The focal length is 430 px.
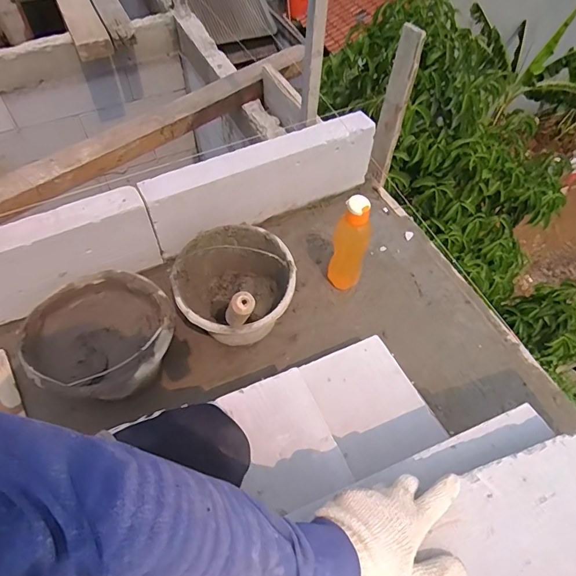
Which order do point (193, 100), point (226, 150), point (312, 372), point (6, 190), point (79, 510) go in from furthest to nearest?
1. point (193, 100)
2. point (6, 190)
3. point (226, 150)
4. point (312, 372)
5. point (79, 510)

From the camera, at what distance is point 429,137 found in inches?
95.58

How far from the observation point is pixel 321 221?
1.184m

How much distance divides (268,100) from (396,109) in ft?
2.462

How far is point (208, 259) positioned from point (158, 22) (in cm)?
164.3

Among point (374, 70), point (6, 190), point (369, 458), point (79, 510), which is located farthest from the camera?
point (374, 70)

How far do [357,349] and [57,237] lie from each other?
0.617 m

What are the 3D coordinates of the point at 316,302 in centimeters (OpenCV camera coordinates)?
(6.6, 3.4, 99.1)

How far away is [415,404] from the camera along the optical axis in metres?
0.776

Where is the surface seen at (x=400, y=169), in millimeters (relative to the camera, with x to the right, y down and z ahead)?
(640, -672, 2431)

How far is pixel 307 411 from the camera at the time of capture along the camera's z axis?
69.5cm

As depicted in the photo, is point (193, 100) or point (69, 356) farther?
point (193, 100)

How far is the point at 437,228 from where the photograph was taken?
2664mm

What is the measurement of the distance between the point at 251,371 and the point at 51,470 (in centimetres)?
66.1

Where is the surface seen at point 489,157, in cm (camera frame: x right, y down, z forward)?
(115.6, -74.8, 245.4)

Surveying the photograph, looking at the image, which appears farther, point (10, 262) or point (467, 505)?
point (10, 262)

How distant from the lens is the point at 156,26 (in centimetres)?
200.9

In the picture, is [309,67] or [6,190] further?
[6,190]

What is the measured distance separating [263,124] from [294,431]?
1256 millimetres

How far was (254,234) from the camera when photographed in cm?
90.8

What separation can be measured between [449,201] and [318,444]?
88.77 inches

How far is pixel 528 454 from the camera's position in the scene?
518 mm

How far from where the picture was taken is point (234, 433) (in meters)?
0.558
